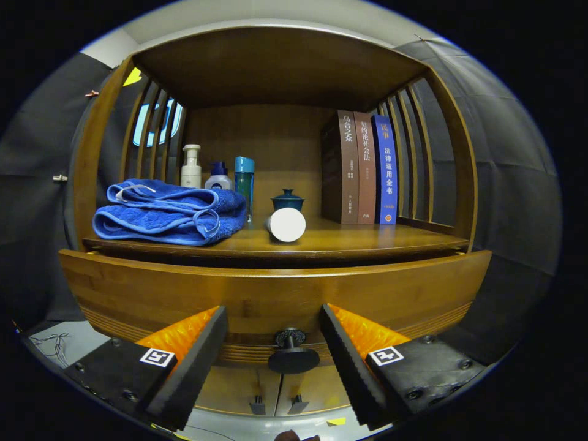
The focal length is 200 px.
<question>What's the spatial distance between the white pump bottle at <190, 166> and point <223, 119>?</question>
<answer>approx. 22.9 centimeters</answer>
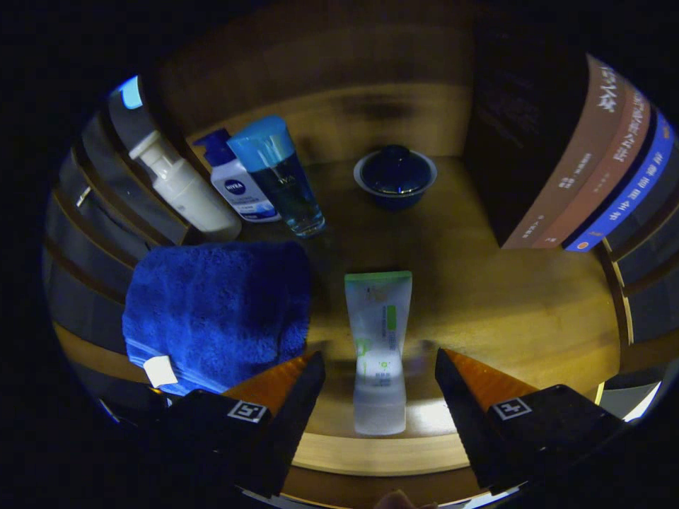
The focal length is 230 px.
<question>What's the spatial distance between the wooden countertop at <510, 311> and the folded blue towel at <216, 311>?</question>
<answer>approx. 23.3 centimeters</answer>
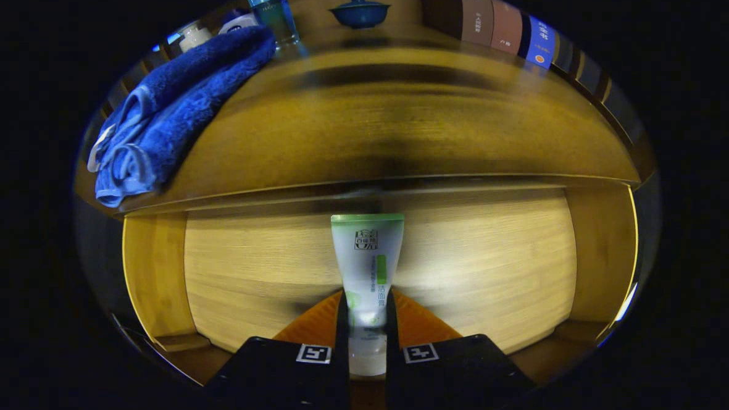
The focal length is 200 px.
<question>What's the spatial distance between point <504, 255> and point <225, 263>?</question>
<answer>approx. 20.7 centimeters</answer>
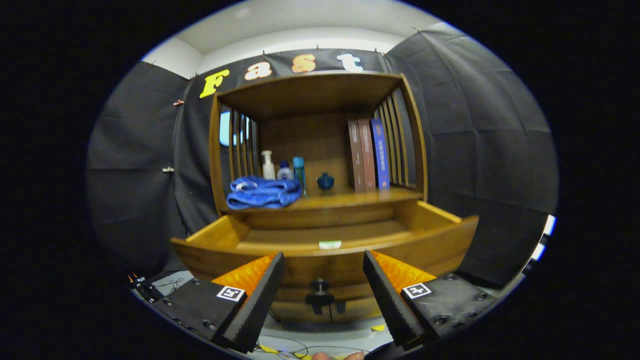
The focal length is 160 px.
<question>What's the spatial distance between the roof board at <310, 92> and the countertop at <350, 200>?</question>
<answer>approx. 39.5 centimeters</answer>
